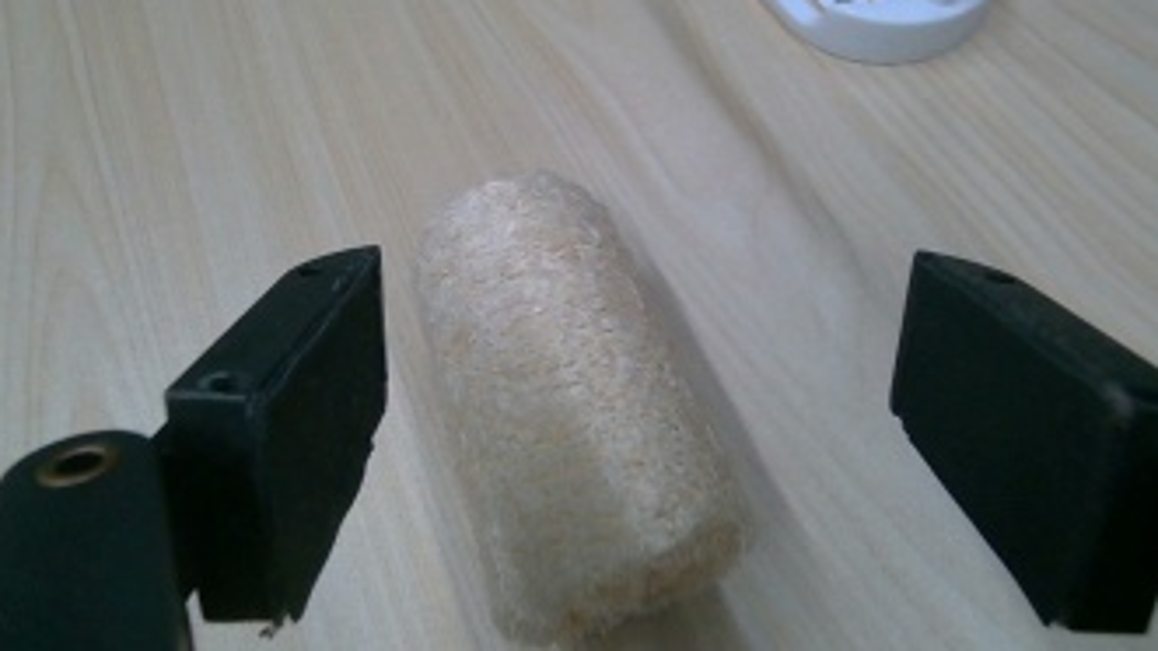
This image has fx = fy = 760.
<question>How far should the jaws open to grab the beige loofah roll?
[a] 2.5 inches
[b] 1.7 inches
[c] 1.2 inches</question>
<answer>b</answer>
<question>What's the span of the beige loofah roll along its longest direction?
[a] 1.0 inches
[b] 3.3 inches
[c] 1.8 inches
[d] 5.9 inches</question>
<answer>b</answer>
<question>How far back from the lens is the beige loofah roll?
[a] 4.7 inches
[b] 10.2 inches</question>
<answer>a</answer>
